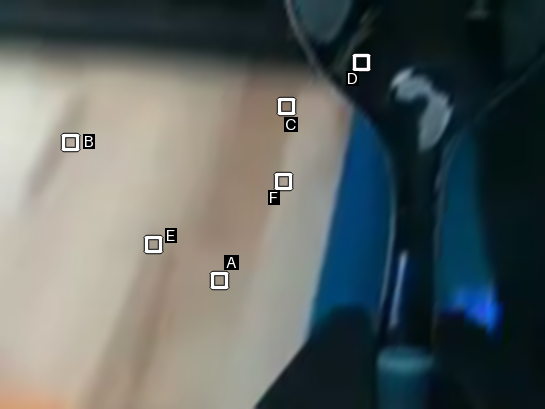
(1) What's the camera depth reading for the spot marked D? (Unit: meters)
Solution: 0.104
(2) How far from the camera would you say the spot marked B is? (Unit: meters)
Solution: 0.502
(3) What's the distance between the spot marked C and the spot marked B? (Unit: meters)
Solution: 0.124
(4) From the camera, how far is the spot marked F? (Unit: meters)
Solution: 0.474
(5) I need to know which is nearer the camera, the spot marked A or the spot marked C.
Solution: spot marked A
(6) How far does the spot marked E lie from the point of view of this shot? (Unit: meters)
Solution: 0.444
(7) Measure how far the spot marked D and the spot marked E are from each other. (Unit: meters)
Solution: 0.349
